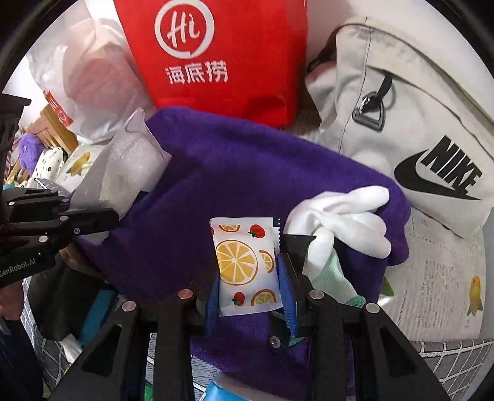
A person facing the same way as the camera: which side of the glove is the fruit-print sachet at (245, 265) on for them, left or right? left
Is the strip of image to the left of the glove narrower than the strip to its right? no
